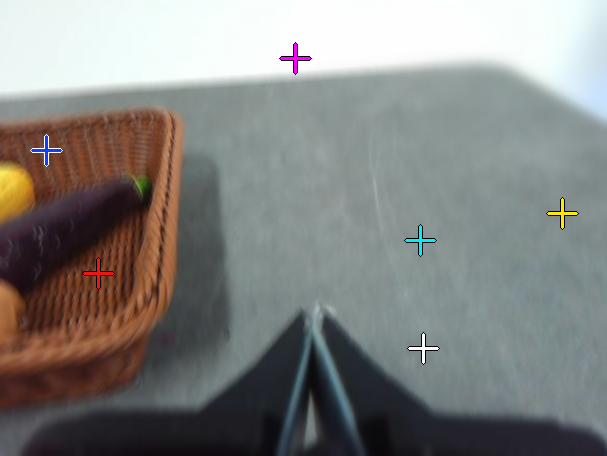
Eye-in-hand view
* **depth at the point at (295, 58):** 71 centimeters
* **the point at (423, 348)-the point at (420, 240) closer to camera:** the point at (423, 348)
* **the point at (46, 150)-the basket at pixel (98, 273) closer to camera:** the basket at pixel (98, 273)
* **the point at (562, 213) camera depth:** 38 centimeters
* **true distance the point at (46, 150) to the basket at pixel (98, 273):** 16 centimeters
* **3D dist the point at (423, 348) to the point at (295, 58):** 54 centimeters
